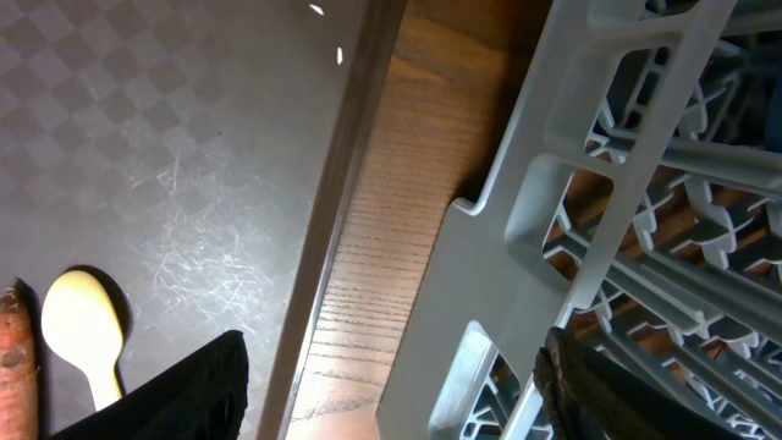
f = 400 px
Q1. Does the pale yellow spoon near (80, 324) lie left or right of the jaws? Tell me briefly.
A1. Left, judging by the image.

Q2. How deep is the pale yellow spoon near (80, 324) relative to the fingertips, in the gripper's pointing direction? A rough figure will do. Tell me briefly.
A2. 8 centimetres ahead.

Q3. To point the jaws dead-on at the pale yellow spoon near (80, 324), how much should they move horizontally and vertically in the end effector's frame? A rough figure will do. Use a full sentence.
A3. The gripper should go 15 centimetres to the left and 5 centimetres down.

